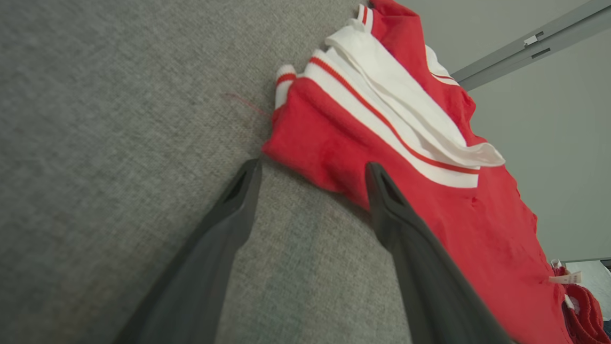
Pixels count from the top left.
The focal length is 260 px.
<question>how far past the surface at 60,32 is the surface at 233,17, depth-wise
Measure in m. Answer in a sentence.</question>
<answer>Depth-wise, the surface at 233,17 exceeds the surface at 60,32 by 0.042 meters.</answer>
<question>Work out whether the surface at 414,54 or the surface at 185,117 is the more distant one. Answer in a sentence.</question>
<answer>Of the surface at 414,54 and the surface at 185,117, the more distant from the viewpoint is the surface at 414,54.</answer>
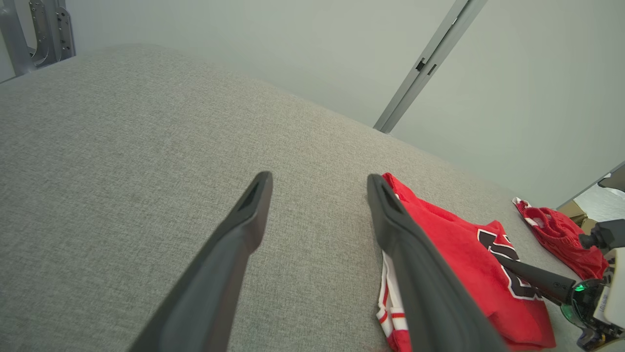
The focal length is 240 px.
<question>how far past the surface at 81,190 is the surface at 554,62, depth-wise
Measure in m. Answer in a sentence.</question>
<answer>Depth-wise, the surface at 554,62 exceeds the surface at 81,190 by 0.468 meters.</answer>
<question>Work out whether the surface at 153,192 or the surface at 515,167 is the more distant one. Answer in a sentence.</question>
<answer>Of the surface at 153,192 and the surface at 515,167, the more distant from the viewpoint is the surface at 515,167.</answer>
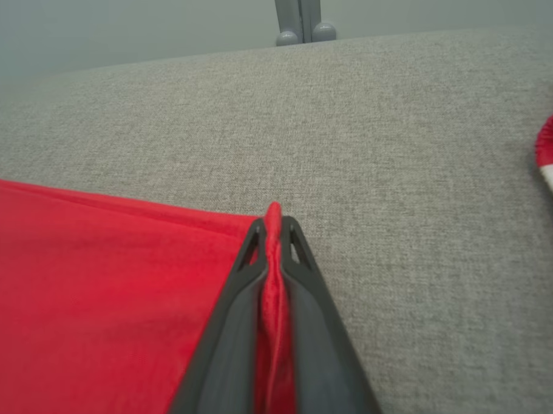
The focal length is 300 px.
<question>how far past the surface at 71,112 is the surface at 274,2, depth-wise
Measure in m. Answer in a sentence.</question>
<answer>Depth-wise, the surface at 274,2 exceeds the surface at 71,112 by 0.224 meters.</answer>
<question>Work out whether the surface at 5,99 or the surface at 165,170 is the more distant one. Answer in a sentence.</question>
<answer>Of the surface at 5,99 and the surface at 165,170, the more distant from the viewpoint is the surface at 5,99.</answer>
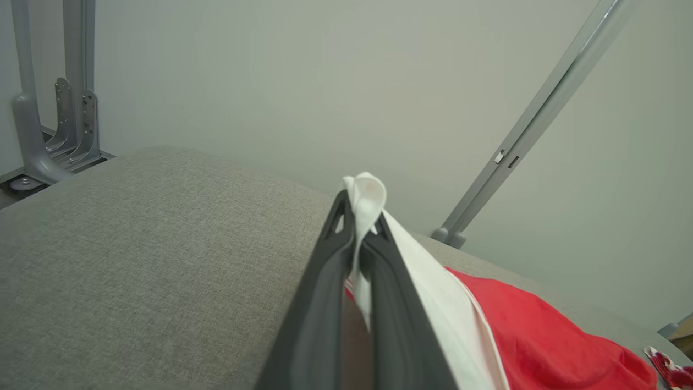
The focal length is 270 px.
<question>how far past the surface at 88,228 is the surface at 579,174, depth-wise
Measure in m. Answer in a sentence.</question>
<answer>Depth-wise, the surface at 579,174 exceeds the surface at 88,228 by 0.412 meters.</answer>
<question>Work out whether the surface at 631,259 or the surface at 51,261 is the more distant one. Answer in a sentence.</question>
<answer>Of the surface at 631,259 and the surface at 51,261, the more distant from the viewpoint is the surface at 631,259.</answer>
